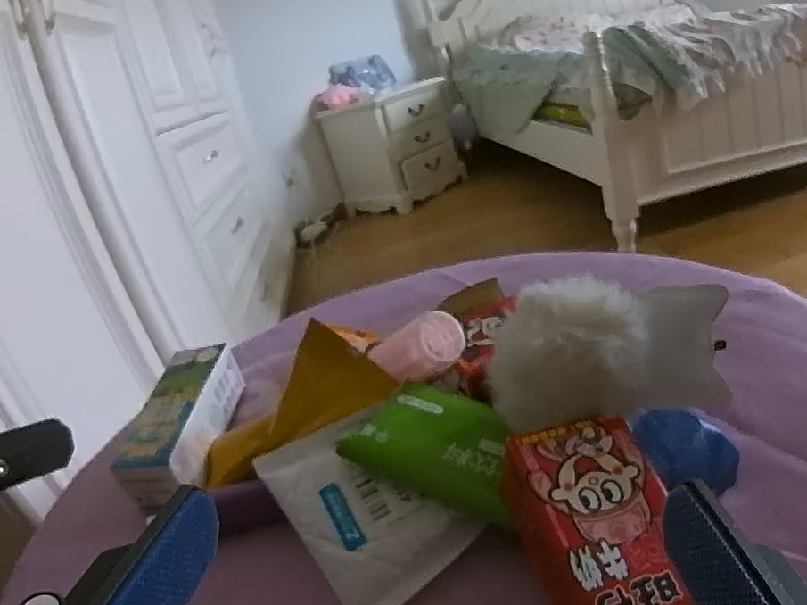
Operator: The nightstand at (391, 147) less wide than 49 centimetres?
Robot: Nope
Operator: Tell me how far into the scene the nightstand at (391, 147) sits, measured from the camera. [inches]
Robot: 100.4 inches
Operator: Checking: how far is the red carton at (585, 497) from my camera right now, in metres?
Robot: 0.161 metres
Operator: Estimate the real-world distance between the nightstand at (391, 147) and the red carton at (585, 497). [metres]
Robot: 2.594 metres
